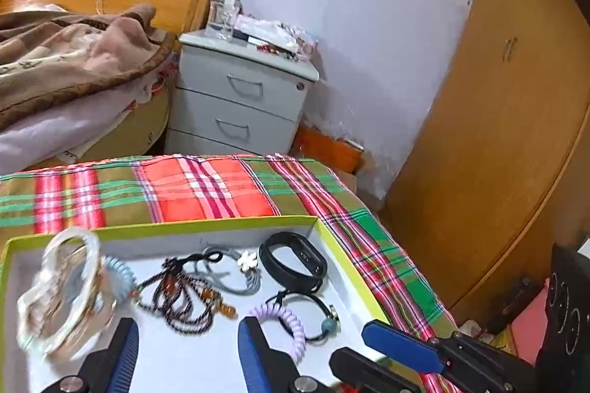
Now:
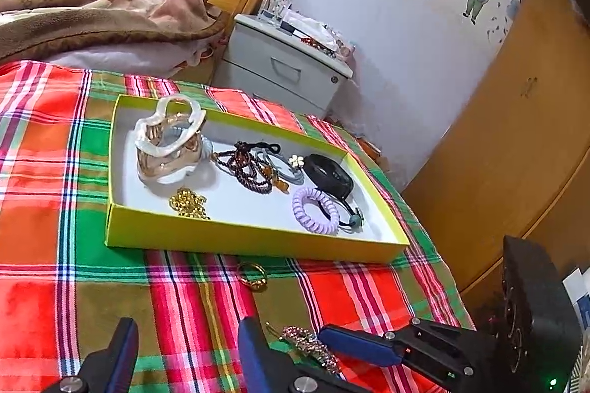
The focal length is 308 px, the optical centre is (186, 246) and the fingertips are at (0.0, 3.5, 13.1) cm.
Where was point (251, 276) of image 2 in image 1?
out of view
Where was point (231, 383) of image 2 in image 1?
out of view
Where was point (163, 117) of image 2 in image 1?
[50, 280]
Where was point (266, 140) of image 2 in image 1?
[204, 243]
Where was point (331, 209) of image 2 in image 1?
[294, 327]
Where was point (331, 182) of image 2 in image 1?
[296, 277]
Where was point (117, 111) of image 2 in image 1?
[12, 258]
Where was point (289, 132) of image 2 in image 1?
[237, 212]
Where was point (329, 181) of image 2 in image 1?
[293, 278]
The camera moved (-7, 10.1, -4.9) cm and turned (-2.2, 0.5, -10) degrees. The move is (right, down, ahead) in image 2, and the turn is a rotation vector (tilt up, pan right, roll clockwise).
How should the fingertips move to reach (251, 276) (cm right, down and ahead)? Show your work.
In image 1: out of view, so can't triangulate
Depth by eye ~ 20.3 cm
Right of the camera ~ 4.4 cm
Down from the camera ~ 2.1 cm
From the fingertips = (right, down, depth) - fingertips = (4.4, 2.1, 20.3) - (0.0, 3.5, 13.1) = (4.4, -1.4, 7.2) cm
Between the fingers? no
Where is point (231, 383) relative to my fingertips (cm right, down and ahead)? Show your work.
In image 1: out of view, so can't triangulate
Depth by eye ~ 15.3 cm
Right of the camera ~ 2.4 cm
Down from the camera ~ 7.4 cm
From the fingertips = (right, down, depth) - fingertips = (2.4, 7.4, 15.3) - (0.0, 3.5, 13.1) = (2.4, 3.9, 2.2) cm
Between the fingers? no
